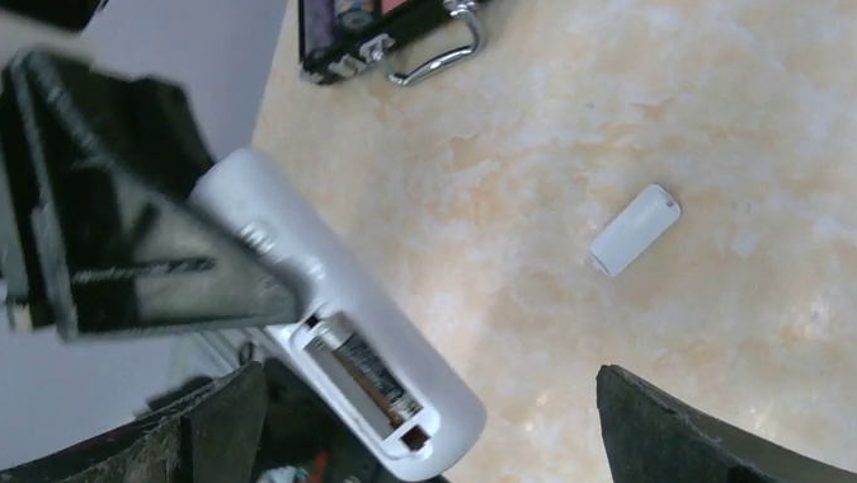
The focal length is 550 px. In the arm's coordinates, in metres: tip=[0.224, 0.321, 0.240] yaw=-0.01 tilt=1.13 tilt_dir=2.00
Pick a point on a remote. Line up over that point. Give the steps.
Remote: pixel (344, 340)
Going straight down, the gripper lands at: (697, 363)
Gap right in the image ≈ -0.055 m
Gap up in the image ≈ 0.010 m
Image right, in the arm's axes = (cos(yaw), sin(yaw)) = (cos(-0.01), sin(-0.01)) = (1.000, -0.010)
Image up, in the arm's axes = (-sin(yaw), cos(yaw)) = (0.010, 1.000)
Move = gap right · image right + gap up · image up = -0.055 · (1.000, -0.010) + 0.010 · (0.010, 1.000) = (-0.055, 0.011) m
Target = tip + move = (0.224, 0.321) + (-0.055, 0.011) = (0.169, 0.332) m
Distance to move = √((-0.055)² + 0.011²) = 0.056 m
Already lined up (within 0.02 m)? 0.056 ≥ 0.02, so no
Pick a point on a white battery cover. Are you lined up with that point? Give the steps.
White battery cover: pixel (635, 229)
Going straight down, the gripper lands at: (697, 363)
Gap right in the image ≈ -0.032 m
Gap up in the image ≈ 0.083 m
Image right, in the arm's axes = (cos(yaw), sin(yaw)) = (cos(-0.01), sin(-0.01)) = (1.000, -0.010)
Image up, in the arm's axes = (-sin(yaw), cos(yaw)) = (0.010, 1.000)
Move = gap right · image right + gap up · image up = -0.032 · (1.000, -0.010) + 0.083 · (0.010, 1.000) = (-0.031, 0.083) m
Target = tip + move = (0.224, 0.321) + (-0.031, 0.083) = (0.193, 0.404) m
Distance to move = √((-0.031)² + 0.083²) = 0.089 m
Lined up (within 0.02 m)? 0.089 ≥ 0.02, so no
